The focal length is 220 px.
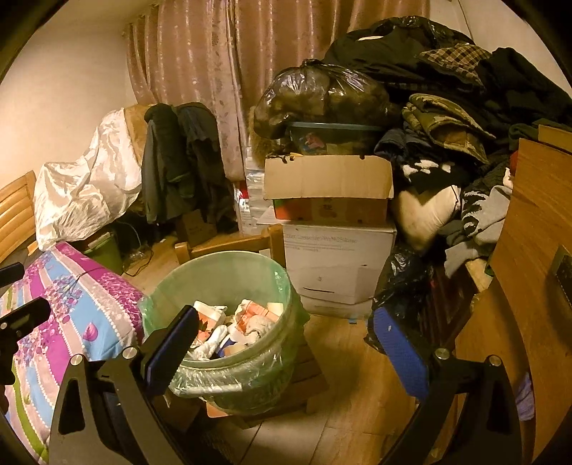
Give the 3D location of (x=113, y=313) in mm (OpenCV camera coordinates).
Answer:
(-325, 131, 304)

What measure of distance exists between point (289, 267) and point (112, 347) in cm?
68.1

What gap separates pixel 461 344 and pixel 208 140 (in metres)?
1.405

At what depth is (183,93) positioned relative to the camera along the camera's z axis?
1.329 m

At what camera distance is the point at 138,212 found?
1.368 m

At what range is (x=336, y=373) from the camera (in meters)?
0.695

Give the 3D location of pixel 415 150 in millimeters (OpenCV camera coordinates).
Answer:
(356, -254, 482)

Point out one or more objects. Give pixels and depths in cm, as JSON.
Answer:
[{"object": "black plastic bag", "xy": [400, 286], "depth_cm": 62.9}]

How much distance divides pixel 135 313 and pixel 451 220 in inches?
29.47

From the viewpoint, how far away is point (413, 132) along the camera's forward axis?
471 mm

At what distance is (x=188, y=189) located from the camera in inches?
47.71

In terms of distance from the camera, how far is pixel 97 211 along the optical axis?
1015 millimetres

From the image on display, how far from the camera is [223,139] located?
1.183 metres

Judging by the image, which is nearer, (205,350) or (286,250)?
(205,350)

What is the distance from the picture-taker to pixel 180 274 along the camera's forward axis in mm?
387

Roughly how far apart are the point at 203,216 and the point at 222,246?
3.839 ft

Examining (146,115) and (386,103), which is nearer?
(386,103)

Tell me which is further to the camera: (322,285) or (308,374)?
(322,285)
